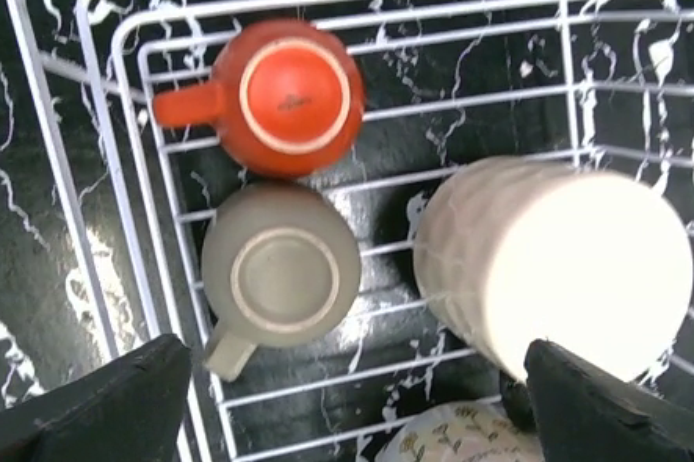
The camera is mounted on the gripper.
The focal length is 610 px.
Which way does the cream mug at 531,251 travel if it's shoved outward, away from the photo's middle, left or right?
right
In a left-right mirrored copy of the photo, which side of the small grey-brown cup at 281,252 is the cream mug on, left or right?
left
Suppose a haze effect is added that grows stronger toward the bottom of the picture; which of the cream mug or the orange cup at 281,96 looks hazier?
the cream mug
